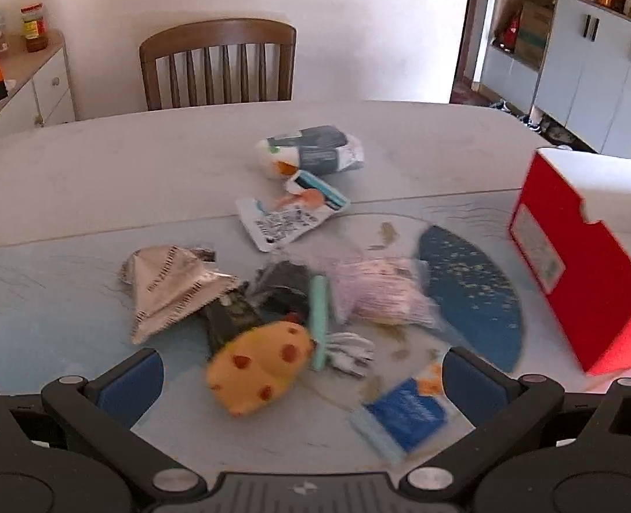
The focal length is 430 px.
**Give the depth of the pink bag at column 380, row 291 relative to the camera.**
34.1 cm.

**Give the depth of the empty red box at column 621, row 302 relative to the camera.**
28.6 cm.

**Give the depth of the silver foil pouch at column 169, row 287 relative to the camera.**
32.4 cm.

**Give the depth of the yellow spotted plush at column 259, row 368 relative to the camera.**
27.5 cm.

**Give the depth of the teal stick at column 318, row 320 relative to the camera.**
33.6 cm.

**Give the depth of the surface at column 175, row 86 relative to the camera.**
111.6 cm.

